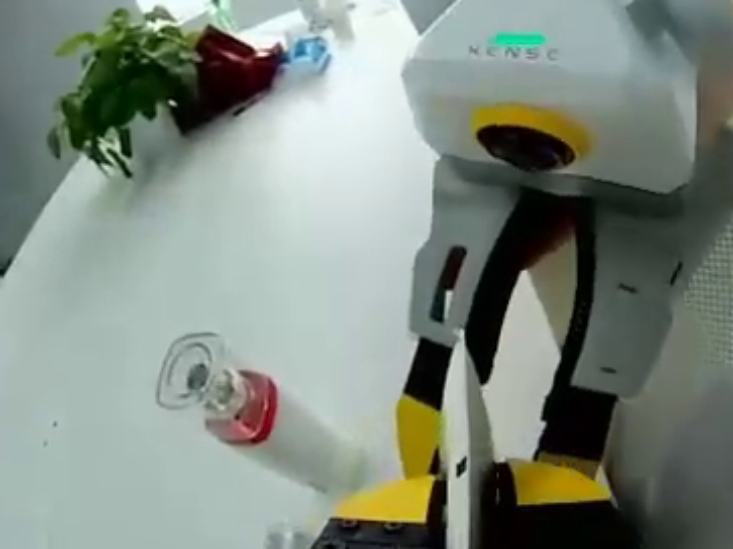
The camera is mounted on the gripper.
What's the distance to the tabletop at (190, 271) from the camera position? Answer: 20.5 in
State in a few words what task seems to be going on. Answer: Possibly reaching for an object on the table
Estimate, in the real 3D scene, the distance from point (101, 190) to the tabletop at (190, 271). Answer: 22.9 in
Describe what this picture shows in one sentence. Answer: A white, black and yellow robotic gripper labelled XENSE is over a white table with a clear bottle-like object containing something red, and a leafy green plant in a dark red pot lies farther back.
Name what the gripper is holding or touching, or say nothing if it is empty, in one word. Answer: Nothing
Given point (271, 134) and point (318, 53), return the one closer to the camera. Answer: Point (271, 134)
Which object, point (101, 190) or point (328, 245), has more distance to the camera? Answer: Point (101, 190)
